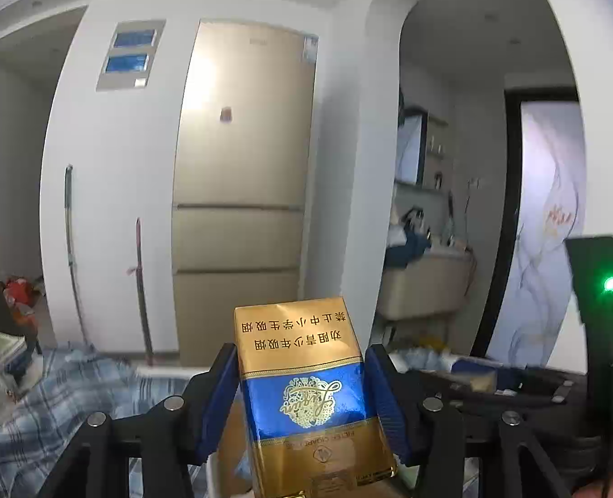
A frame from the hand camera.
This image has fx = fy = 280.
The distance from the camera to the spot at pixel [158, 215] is 135.1 centimeters.
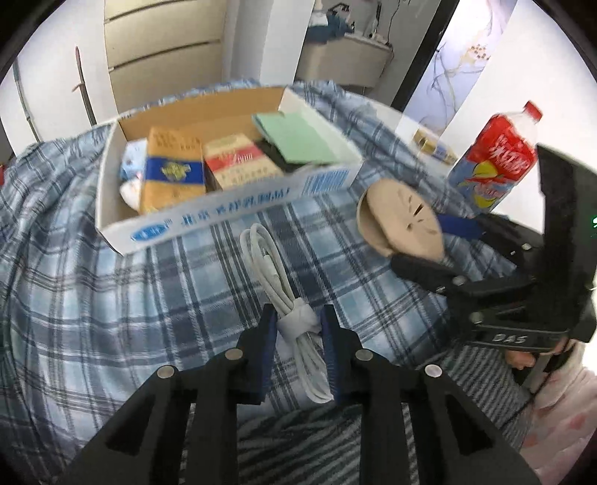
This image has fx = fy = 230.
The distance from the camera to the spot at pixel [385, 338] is 16.9 centimeters.
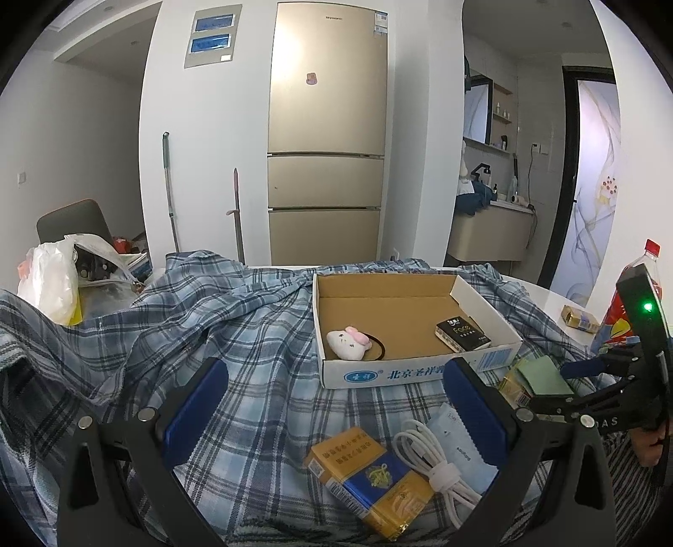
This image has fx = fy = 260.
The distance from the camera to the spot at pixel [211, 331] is 28.1 centimeters.
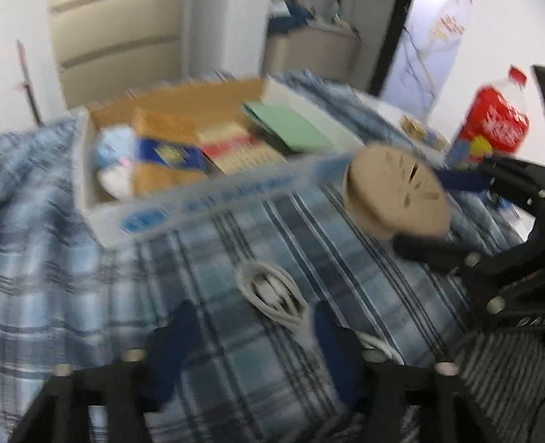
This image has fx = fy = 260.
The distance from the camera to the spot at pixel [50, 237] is 13.4 centimeters.
